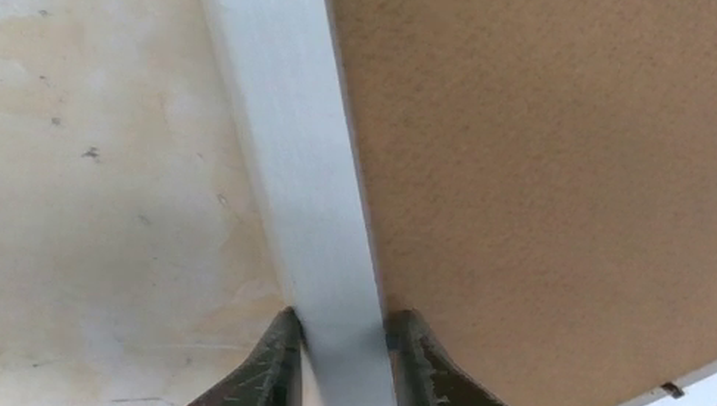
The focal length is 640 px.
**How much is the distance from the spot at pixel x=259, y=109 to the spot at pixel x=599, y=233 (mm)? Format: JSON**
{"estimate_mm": 98}

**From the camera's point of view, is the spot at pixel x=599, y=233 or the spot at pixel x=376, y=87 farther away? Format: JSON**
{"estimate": "spot at pixel x=599, y=233"}

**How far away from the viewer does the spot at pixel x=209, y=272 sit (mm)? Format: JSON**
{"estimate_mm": 151}

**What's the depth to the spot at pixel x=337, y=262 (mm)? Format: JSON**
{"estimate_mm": 138}

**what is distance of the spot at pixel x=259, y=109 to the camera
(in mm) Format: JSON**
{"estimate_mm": 120}

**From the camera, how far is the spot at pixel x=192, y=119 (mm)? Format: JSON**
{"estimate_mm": 135}

